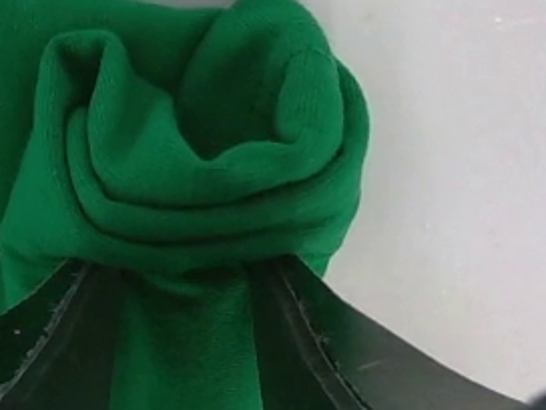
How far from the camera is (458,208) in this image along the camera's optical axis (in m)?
0.163

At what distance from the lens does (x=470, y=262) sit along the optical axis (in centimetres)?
17.1

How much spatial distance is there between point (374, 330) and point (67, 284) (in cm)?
4.4

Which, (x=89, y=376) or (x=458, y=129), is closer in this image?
(x=89, y=376)

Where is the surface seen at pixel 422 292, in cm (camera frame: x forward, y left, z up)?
(17.5, -3.2, -1.9)

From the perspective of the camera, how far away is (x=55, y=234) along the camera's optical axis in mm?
138

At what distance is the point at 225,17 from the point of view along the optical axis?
134 millimetres

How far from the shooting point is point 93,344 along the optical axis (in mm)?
113

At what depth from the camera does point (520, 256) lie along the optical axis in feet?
0.562

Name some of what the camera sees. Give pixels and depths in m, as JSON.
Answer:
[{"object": "tight roll", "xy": [211, 127], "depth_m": 0.139}]

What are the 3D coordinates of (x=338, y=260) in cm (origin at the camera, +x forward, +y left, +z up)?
(16.9, -1.3, -1.1)

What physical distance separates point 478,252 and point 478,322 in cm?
2.0

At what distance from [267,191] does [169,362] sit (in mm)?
43

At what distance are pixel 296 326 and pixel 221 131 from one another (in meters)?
0.050

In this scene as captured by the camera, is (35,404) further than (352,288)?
No

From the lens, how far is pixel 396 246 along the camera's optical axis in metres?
0.168

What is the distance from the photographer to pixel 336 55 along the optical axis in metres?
0.142

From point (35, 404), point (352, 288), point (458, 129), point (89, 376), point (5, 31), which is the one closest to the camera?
point (35, 404)
